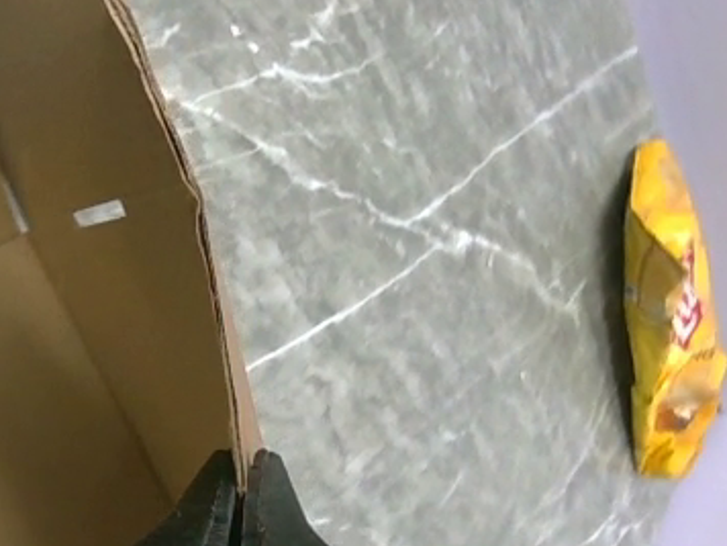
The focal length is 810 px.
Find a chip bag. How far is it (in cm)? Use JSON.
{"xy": [681, 365], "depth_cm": 55.5}
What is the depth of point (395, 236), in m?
0.386
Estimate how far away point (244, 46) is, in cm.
31.2
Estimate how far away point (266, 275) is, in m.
0.327
